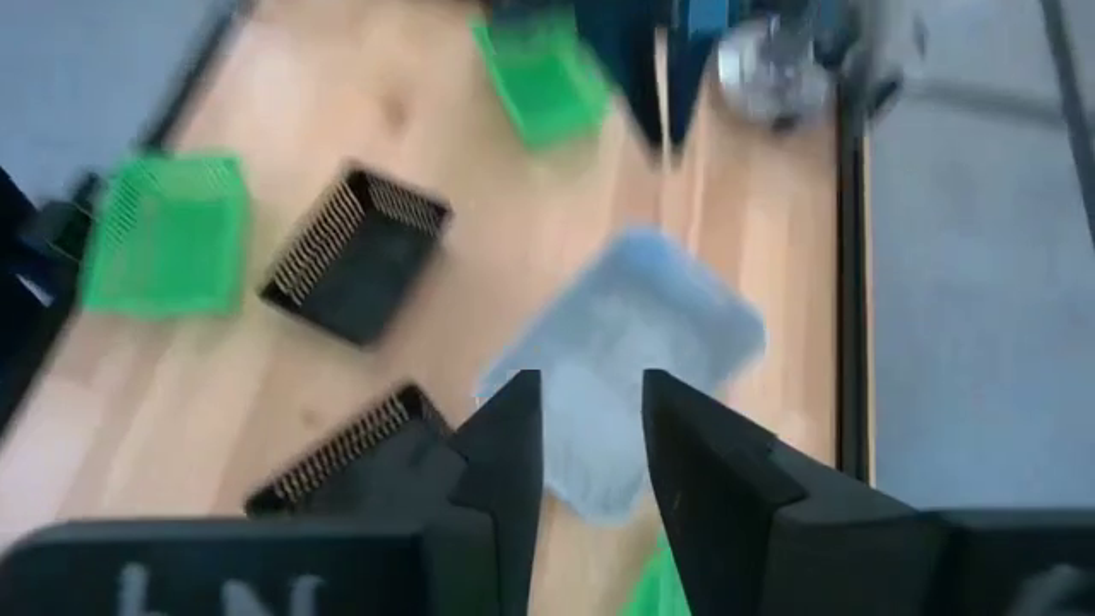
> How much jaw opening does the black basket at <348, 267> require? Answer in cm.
10.9
